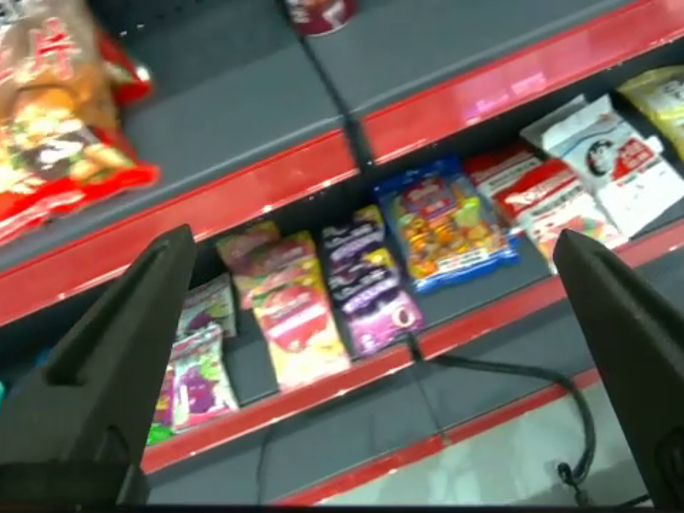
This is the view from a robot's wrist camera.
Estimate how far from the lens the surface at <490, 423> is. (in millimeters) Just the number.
1000
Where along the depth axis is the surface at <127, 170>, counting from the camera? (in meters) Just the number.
0.386
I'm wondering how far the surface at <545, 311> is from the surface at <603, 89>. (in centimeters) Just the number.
47.9
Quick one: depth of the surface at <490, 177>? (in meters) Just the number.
0.809
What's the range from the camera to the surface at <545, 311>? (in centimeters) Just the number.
107.2
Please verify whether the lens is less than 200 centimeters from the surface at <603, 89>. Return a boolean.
true
